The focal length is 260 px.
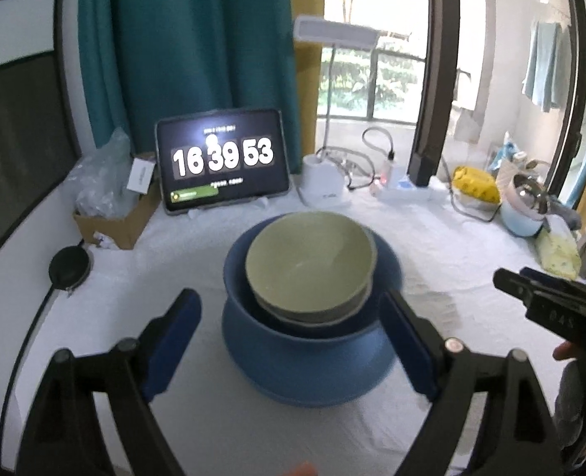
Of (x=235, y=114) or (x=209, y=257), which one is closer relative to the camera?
(x=209, y=257)

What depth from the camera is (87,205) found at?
0.306 m

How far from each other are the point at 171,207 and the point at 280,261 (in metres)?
0.280

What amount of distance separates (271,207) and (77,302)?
1.281ft

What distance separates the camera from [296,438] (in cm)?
19.5

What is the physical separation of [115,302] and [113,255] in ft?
0.345

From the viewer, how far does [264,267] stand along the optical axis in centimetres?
25.1

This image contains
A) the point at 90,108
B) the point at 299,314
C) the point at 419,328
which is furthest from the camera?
the point at 90,108

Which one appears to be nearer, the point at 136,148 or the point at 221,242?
the point at 221,242

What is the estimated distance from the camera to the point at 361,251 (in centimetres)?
23.9

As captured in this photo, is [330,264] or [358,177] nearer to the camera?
[330,264]

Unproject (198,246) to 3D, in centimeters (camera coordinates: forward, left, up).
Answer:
(39.7, 15.2, -1.4)

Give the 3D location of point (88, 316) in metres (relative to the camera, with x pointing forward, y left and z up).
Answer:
(0.268, 0.292, -0.118)

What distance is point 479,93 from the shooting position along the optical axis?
5.121 ft

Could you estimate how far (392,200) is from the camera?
1.720 ft

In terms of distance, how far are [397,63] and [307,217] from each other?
6.711 feet

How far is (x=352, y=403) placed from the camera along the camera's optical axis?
0.738 feet

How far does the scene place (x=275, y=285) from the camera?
0.829 ft

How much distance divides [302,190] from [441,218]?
30.5 cm

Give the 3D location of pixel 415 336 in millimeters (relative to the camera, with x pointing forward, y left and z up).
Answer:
(82, -45, -37)

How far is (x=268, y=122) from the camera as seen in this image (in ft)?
1.540

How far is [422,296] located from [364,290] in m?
0.178

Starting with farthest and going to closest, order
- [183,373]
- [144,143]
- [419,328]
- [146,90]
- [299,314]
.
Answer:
1. [144,143]
2. [146,90]
3. [183,373]
4. [299,314]
5. [419,328]
